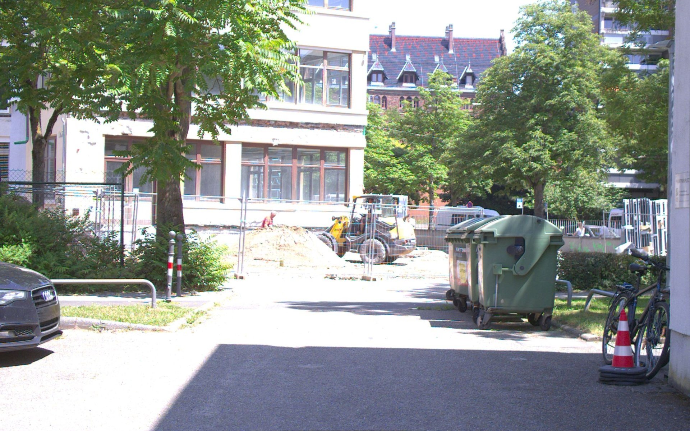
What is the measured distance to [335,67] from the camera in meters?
53.1

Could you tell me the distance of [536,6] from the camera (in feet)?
212

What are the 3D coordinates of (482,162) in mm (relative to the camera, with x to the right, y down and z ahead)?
(7086, -2461, 62450)

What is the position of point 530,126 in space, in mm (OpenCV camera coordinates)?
(10112, -4518, 66308)

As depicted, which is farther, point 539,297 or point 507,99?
point 507,99

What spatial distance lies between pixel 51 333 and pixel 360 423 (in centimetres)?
413

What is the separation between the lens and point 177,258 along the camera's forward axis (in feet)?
59.8

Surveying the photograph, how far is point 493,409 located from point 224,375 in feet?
8.75

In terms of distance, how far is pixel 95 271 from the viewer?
20.6 meters

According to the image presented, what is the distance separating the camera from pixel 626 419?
352 inches

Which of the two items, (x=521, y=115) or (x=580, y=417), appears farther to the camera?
(x=521, y=115)

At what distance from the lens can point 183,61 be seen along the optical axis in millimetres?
19799

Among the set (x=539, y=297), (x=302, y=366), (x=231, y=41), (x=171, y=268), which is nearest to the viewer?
(x=302, y=366)

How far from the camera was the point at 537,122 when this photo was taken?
2434 inches

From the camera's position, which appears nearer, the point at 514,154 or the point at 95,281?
the point at 95,281

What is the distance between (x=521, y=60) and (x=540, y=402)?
52680 millimetres

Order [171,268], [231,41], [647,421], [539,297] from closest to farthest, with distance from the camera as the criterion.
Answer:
1. [647,421]
2. [539,297]
3. [231,41]
4. [171,268]

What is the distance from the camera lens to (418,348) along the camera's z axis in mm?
13026

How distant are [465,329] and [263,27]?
8.28 metres

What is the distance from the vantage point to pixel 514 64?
61.4 m

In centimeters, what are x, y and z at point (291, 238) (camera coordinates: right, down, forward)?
(-173, 91, 4157)

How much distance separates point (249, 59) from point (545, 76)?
156ft

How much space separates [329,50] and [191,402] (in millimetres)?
45491
